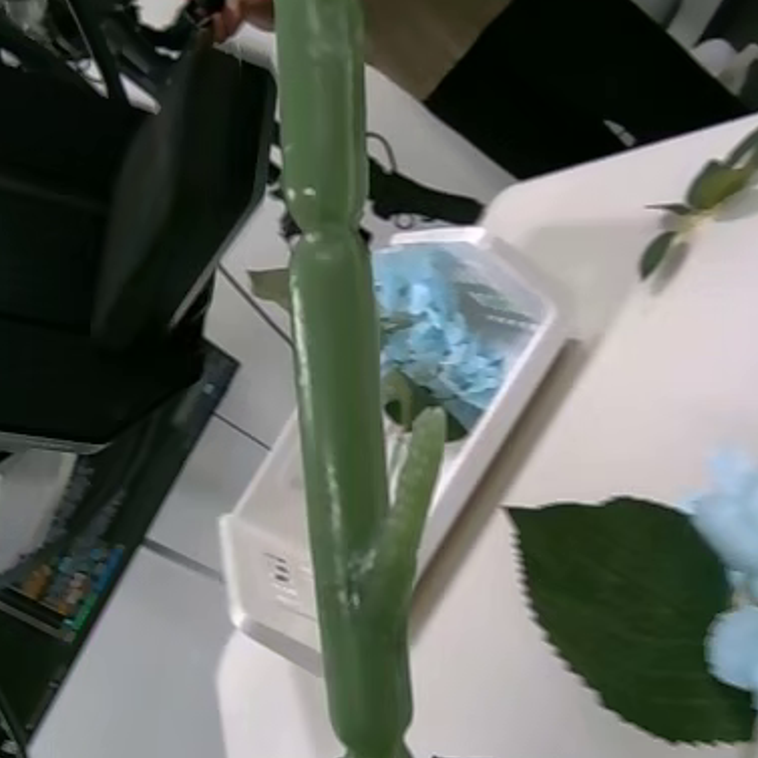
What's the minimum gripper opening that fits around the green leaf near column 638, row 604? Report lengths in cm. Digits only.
6.0
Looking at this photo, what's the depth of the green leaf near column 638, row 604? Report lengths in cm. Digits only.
26.8
